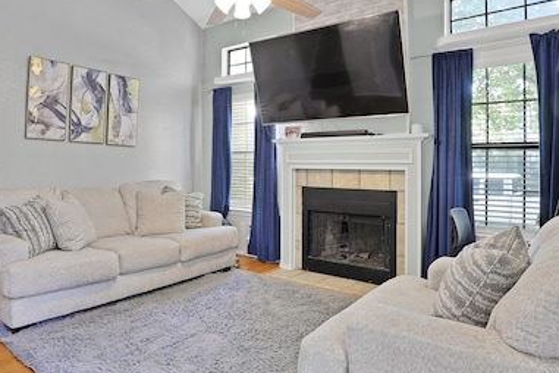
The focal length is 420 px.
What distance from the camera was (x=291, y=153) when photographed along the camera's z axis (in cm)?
462

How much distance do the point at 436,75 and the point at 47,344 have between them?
3686 millimetres

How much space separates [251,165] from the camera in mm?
5255

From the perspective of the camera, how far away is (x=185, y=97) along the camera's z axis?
5.31 metres

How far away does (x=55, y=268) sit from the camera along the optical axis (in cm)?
271

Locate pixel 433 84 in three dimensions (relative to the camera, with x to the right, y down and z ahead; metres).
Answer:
(1.34, -0.92, 3.89)

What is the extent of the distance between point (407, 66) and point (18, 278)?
3.67m

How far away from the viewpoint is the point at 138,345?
251 cm

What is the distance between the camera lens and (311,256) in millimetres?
4604

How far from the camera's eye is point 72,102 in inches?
156

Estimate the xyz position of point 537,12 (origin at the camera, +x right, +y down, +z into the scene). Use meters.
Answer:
(2.04, -1.41, 3.58)

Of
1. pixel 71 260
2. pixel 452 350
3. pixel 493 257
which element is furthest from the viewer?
pixel 71 260

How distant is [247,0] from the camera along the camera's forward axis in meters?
2.70

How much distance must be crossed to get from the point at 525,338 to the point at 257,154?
380cm

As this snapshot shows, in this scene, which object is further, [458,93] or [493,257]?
[458,93]

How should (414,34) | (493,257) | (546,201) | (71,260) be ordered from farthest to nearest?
(414,34)
(546,201)
(71,260)
(493,257)

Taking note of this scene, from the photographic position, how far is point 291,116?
4.52 m

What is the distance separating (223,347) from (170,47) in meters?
3.81

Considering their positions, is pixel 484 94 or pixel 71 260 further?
pixel 484 94

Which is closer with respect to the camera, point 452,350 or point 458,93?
point 452,350

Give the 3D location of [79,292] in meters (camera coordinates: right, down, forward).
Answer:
(-1.47, 0.78, 2.92)

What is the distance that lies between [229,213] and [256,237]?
56 centimetres

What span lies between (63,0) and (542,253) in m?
4.32
